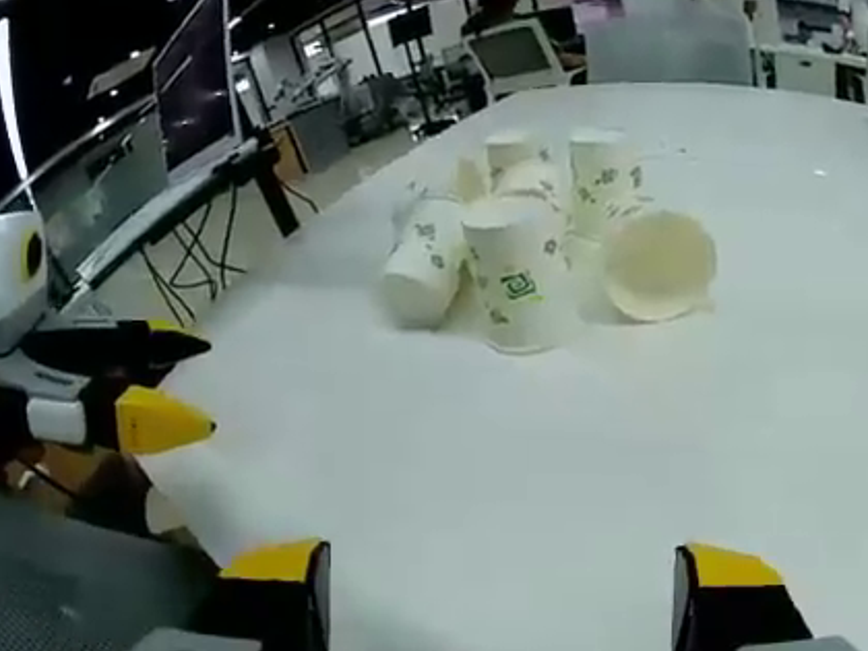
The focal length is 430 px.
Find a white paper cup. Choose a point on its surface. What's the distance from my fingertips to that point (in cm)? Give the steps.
Where the fingertips would meet: at (535, 513), depth ≈ 12.8 cm
White paper cup: at (420, 282), depth ≈ 28.2 cm
Ahead = object depth - fingertip depth = 28.2 - 12.8 = 15.4 cm
Right of the fingertips ≈ -6.3 cm
Down from the fingertips ≈ -9.2 cm
Total distance = sqrt(ahead^2 + right^2 + down^2) = sqrt(15.4^2 + (-6.3)^2 + (-9.2)^2) = 19.0 cm
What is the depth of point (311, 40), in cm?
456.1
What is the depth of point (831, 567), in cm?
12.1
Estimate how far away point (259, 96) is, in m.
4.483
